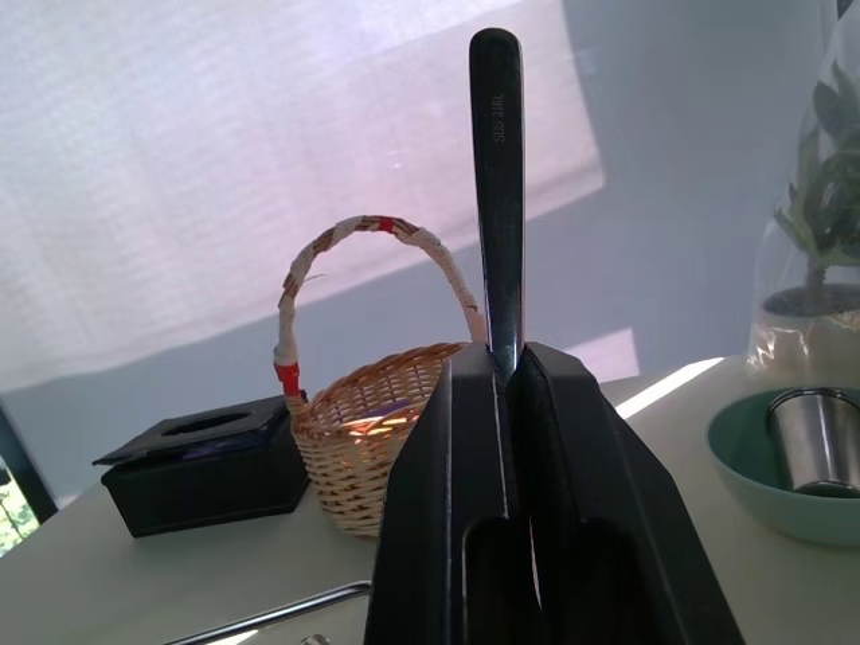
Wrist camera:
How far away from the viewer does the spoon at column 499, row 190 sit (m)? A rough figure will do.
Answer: Close to 0.09 meters.
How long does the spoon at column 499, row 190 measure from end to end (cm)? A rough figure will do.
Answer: Probably 6 centimeters.
